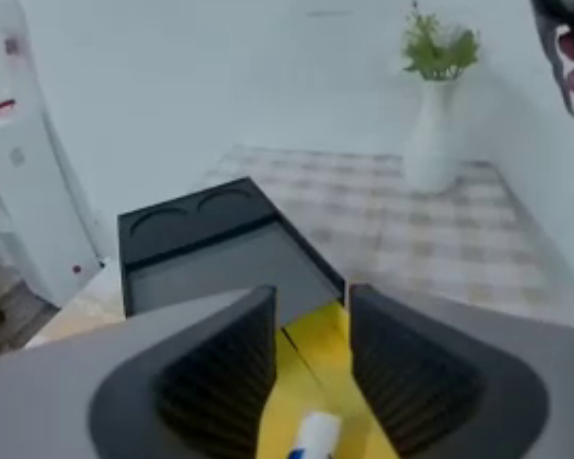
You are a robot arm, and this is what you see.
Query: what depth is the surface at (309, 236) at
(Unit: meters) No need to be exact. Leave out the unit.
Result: 0.50
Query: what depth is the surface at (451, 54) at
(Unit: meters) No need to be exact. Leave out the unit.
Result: 0.38
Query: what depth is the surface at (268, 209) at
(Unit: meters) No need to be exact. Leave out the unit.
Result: 0.43
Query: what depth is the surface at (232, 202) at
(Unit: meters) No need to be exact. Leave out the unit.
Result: 0.45
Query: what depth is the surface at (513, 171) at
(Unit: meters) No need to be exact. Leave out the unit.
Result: 0.61
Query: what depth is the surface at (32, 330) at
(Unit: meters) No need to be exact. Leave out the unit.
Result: 1.28
